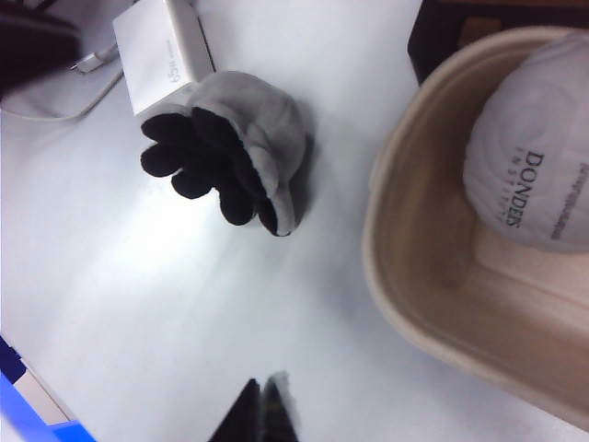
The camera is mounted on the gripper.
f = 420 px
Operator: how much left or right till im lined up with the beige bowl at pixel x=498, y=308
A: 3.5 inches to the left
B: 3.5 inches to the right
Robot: B: 3.5 inches to the right
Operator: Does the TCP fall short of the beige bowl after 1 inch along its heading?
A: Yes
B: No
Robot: A: Yes
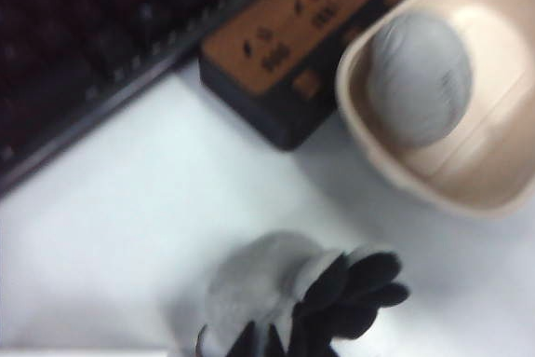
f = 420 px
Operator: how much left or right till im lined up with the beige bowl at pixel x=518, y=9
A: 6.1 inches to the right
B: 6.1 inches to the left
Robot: A: 6.1 inches to the right
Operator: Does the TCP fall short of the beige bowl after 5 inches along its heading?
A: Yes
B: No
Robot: A: Yes
